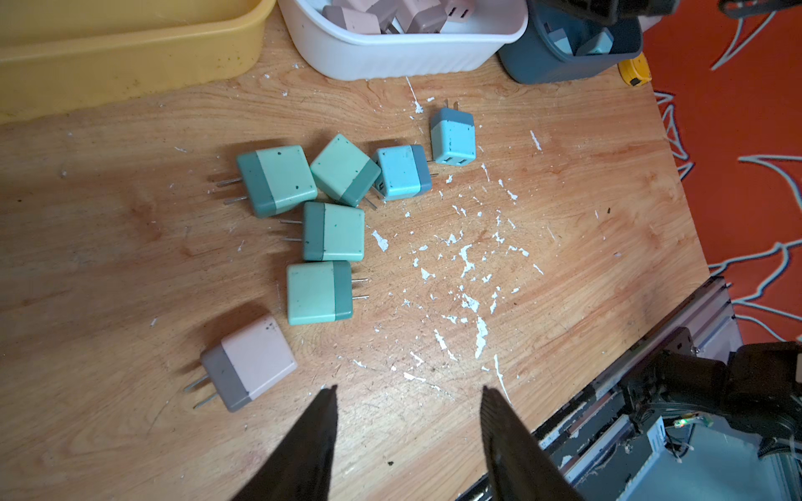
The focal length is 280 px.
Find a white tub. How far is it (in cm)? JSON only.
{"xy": [349, 56], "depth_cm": 21.9}
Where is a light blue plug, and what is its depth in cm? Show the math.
Pixel: (452, 124)
Edge pixels: (431, 138), (475, 135)
Apparent size = √((475 − 431)² + (138 − 135)²) = 44 px
Real size ≈ 4.4 cm
Distance = focal length × real size ÷ apparent size = 280 × 4.4 ÷ 44 = 28.0 cm
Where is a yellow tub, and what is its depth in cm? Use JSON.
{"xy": [85, 53], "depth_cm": 13.6}
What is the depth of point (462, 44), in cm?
25.4
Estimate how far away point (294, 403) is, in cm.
20.9
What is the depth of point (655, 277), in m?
0.449
